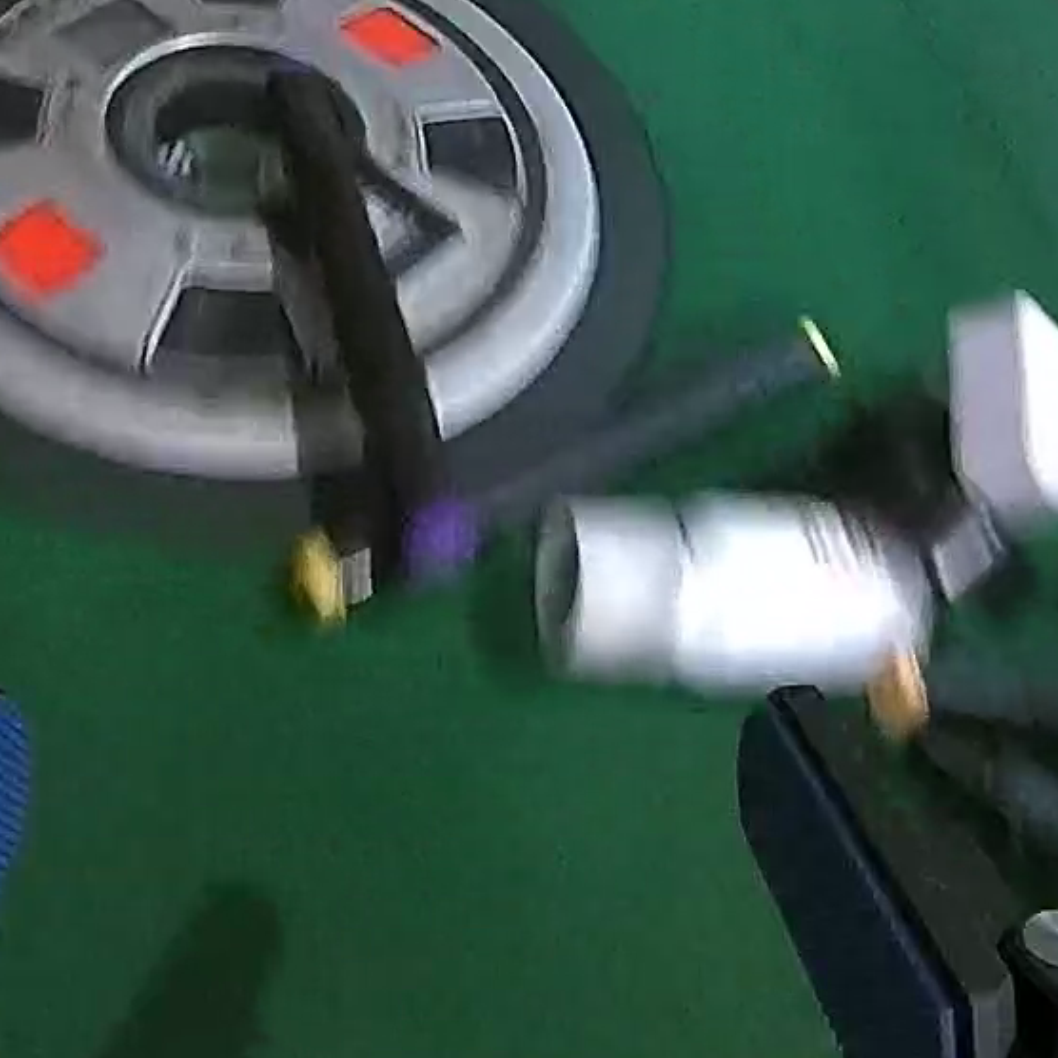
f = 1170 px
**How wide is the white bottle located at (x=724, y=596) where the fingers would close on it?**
3.9 cm.

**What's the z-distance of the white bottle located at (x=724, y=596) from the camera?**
21.2 cm.

